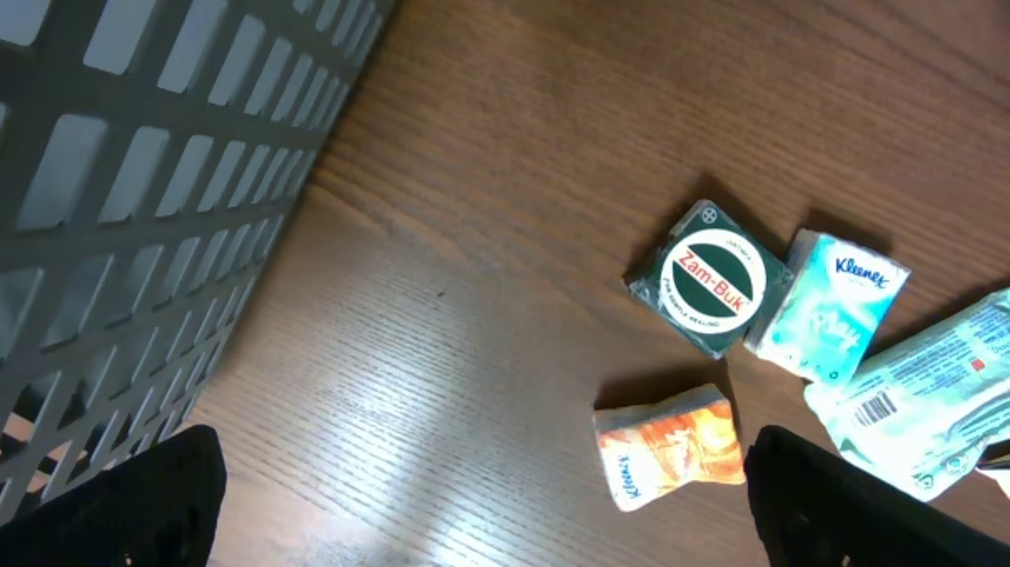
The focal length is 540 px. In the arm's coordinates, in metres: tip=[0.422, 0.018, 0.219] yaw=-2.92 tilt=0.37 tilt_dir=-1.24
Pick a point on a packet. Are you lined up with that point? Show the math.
Packet: at (915, 417)
Where the gripper would land: (493, 290)
Gap right in the image ≈ 0.226 m
Gap up in the image ≈ -0.060 m
Image right, in the arm's axes = (cos(yaw), sin(yaw)) = (cos(-2.92), sin(-2.92)) = (-0.976, -0.220)
Image up, in the arm's axes = (-sin(yaw), cos(yaw)) = (0.220, -0.976)
Move = gap right × image right + gap up × image up = 0.226 × (-0.976, -0.220) + (-0.060) × (0.220, -0.976) = (-0.234, 0.009) m
New position = tip + move = (0.422, 0.018) + (-0.234, 0.009) = (0.188, 0.027) m
Length of the move = √((-0.234)² + 0.009²) = 0.234 m
Lined up (within 0.02 m)? 0.234 ≥ 0.02, so no
